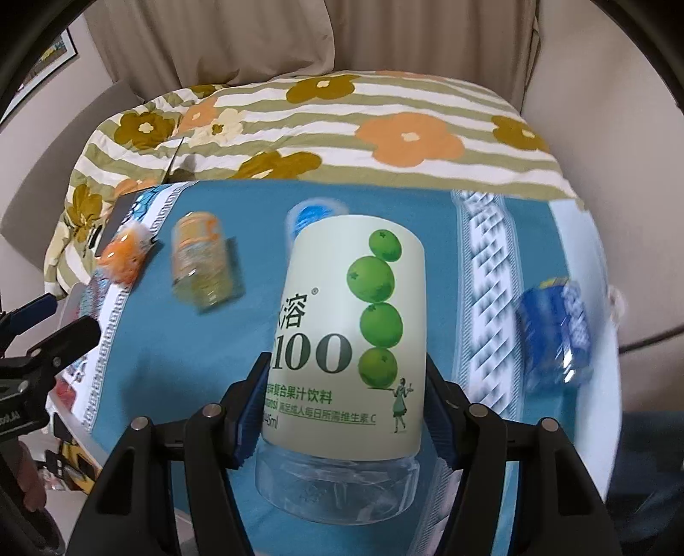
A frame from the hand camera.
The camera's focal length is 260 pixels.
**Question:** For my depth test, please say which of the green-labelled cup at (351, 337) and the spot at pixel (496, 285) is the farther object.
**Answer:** the spot at pixel (496, 285)

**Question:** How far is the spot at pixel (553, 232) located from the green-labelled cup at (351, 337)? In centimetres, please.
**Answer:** 31.4 cm

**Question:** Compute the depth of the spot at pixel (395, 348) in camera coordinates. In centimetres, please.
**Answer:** 8.2 cm

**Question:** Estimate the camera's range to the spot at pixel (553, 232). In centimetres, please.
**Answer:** 24.0 cm

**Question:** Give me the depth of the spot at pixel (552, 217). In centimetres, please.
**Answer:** 24.8 cm

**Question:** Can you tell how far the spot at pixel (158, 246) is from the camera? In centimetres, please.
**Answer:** 29.0 cm

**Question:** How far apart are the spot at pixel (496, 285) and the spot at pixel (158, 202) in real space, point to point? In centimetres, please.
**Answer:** 48.1 cm

